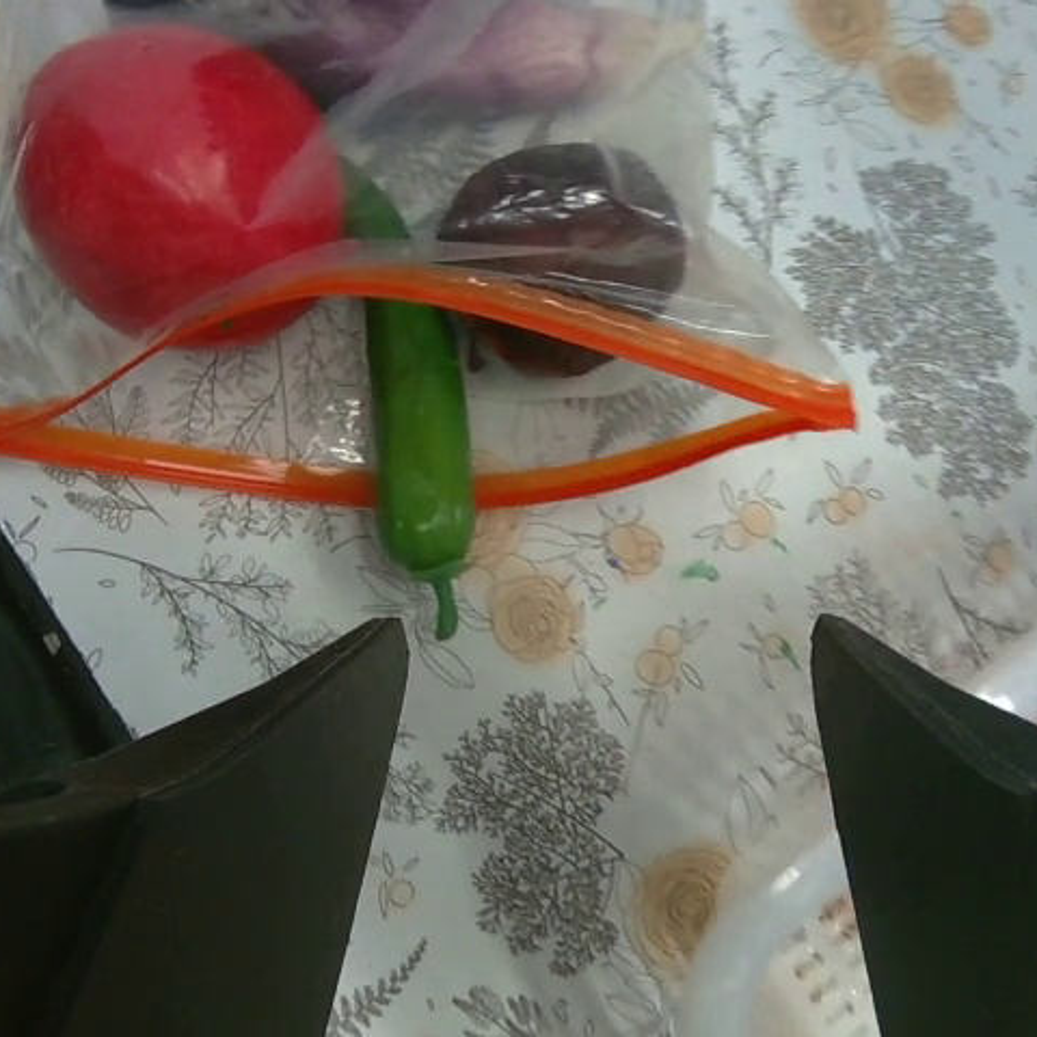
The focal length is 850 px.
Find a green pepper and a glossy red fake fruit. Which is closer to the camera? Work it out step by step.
Green pepper: pixel (424, 517), depth: about 22.5 cm
Glossy red fake fruit: pixel (178, 167), depth: about 18.9 cm
Compare the depths: 18.9 < 22.5
Closer to the camera: glossy red fake fruit
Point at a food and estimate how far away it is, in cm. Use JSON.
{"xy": [586, 199], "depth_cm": 21.9}
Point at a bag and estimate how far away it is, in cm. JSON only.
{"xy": [534, 206], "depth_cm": 21.6}
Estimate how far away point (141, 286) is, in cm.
19.7
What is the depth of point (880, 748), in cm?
11.1
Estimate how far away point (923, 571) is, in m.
0.299
